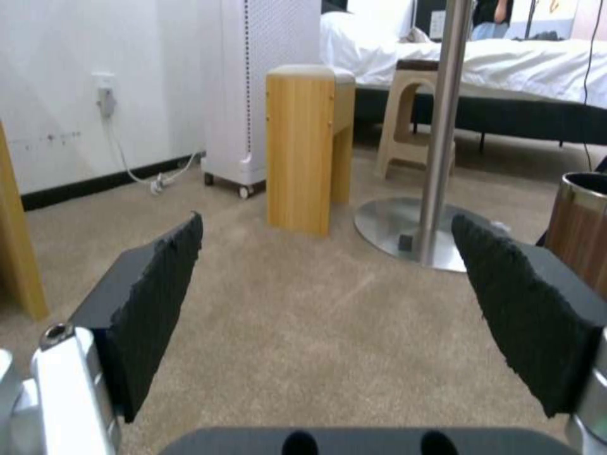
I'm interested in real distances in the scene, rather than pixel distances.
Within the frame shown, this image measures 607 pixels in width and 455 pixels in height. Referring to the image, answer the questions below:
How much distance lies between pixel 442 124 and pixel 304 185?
48.9 centimetres

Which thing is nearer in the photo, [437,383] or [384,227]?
[437,383]

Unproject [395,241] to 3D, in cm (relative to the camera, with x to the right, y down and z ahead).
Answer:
(31.2, 3.8, 103.4)

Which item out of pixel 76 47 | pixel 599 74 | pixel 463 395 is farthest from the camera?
pixel 599 74

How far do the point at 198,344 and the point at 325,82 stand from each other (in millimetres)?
668

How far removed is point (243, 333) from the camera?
0.668 meters

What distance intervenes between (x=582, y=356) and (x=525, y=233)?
1358 millimetres

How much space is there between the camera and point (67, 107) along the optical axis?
1.236 m

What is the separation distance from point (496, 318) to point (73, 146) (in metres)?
1.580

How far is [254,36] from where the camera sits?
1.222m

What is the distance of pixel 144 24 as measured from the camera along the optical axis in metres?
1.450

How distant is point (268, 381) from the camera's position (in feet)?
1.875

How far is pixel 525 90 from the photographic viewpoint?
1.749m

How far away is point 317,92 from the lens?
96.1cm

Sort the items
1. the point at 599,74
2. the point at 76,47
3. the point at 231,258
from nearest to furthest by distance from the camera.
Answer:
the point at 231,258 < the point at 76,47 < the point at 599,74

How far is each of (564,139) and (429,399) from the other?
1791mm

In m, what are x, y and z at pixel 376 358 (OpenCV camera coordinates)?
(0.151, 0.204, 0.629)

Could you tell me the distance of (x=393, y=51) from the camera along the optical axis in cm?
209.9

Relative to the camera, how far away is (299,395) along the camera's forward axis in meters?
0.550

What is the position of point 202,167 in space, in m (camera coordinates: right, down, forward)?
(-0.487, -0.214, 1.488)

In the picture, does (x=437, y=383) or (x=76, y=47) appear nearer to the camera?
(x=437, y=383)

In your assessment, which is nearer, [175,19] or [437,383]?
[437,383]

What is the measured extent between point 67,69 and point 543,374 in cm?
159.8
